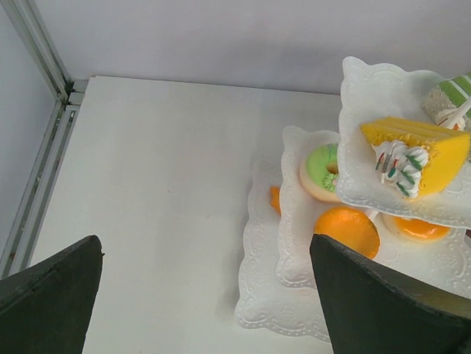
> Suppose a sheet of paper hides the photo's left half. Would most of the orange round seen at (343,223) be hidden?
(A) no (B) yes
(A)
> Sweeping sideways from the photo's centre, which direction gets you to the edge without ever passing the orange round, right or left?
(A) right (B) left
(B)
